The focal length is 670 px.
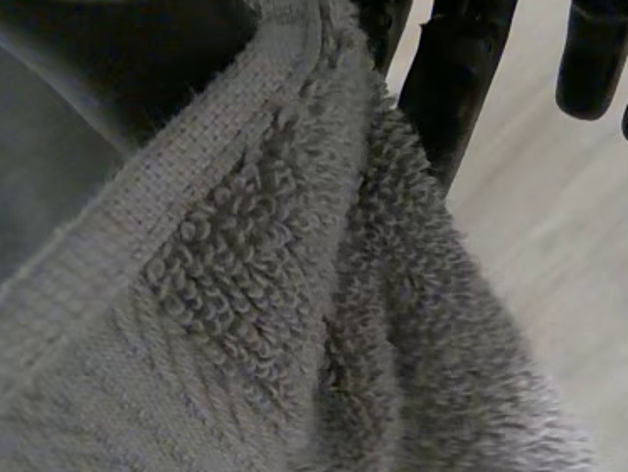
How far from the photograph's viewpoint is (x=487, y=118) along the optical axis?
2.099ft

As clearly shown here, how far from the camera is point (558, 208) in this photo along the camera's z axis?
591mm

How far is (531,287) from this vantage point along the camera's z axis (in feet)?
1.93

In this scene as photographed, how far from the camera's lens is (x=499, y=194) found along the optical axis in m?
0.62

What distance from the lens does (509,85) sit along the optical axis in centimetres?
63.6

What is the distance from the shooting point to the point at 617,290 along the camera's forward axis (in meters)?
0.55

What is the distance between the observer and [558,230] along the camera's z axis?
0.59 m

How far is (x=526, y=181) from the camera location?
2.000 feet

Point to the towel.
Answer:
(280, 449)
